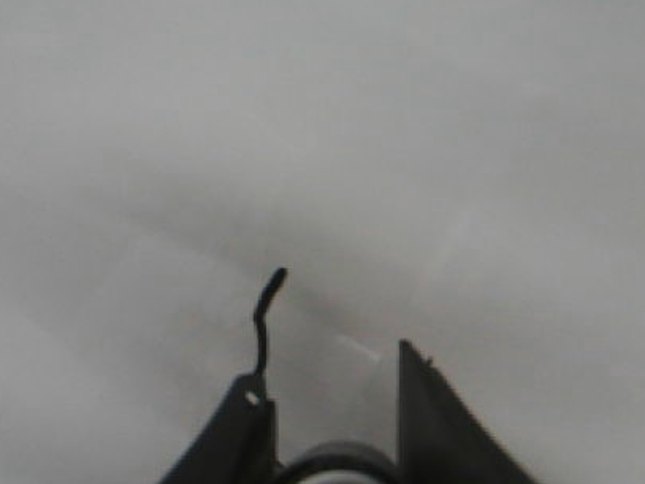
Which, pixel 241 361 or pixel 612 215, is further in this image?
pixel 241 361

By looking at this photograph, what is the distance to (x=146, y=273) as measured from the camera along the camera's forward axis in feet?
0.675

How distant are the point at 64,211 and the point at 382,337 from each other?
0.294 feet

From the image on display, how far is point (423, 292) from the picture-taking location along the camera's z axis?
181 mm

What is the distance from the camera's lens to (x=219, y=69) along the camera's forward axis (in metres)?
0.175

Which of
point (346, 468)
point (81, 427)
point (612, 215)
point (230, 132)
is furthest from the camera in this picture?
point (81, 427)

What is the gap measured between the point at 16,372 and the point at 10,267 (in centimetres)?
3.5

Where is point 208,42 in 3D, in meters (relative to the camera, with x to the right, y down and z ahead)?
(-0.025, -0.044, 0.173)

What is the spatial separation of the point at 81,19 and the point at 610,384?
14.6 cm

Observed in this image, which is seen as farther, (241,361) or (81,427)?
(81,427)

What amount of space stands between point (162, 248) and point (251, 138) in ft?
0.135

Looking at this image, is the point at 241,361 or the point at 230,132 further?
the point at 241,361

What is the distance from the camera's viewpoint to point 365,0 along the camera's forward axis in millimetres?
157

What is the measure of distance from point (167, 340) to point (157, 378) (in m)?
0.014

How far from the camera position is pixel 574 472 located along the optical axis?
0.612 feet

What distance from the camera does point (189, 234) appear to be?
19.6 cm

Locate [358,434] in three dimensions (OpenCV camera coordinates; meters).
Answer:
(0.004, 0.023, 0.093)

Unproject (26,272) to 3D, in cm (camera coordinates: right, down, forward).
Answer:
(-8.3, 0.8, 21.9)

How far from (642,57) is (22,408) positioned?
19.8cm

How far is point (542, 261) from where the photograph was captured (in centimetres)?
16.7

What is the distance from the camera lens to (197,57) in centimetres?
17.5

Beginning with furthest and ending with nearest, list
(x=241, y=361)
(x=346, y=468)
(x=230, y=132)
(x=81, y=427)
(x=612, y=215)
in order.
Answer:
1. (x=81, y=427)
2. (x=241, y=361)
3. (x=230, y=132)
4. (x=612, y=215)
5. (x=346, y=468)

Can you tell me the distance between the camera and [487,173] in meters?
0.163
